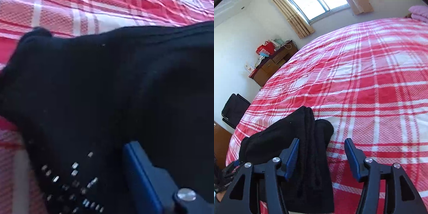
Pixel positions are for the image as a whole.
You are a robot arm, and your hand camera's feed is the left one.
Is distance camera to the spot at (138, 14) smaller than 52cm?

yes

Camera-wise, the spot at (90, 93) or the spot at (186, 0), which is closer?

spot at (90, 93)

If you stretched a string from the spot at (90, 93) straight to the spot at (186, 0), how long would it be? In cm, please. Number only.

29.8

